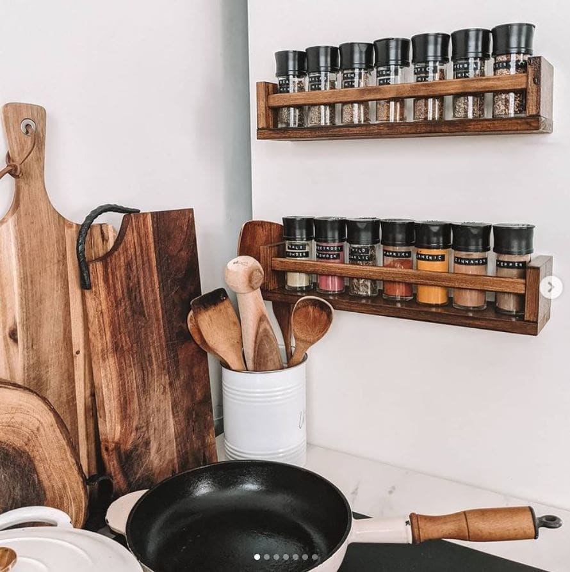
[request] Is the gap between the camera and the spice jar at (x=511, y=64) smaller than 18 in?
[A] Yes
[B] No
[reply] [B]
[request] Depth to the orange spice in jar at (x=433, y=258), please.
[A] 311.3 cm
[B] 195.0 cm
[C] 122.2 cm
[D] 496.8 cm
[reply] [C]
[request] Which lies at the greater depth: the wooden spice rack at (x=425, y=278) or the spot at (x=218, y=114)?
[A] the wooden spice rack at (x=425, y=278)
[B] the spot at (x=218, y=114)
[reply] [B]
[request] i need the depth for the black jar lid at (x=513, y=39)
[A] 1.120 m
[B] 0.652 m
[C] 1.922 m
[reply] [A]
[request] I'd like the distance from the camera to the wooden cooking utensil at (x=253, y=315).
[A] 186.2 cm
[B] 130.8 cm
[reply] [B]
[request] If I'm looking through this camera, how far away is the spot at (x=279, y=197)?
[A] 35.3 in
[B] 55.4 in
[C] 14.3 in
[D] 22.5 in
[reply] [B]
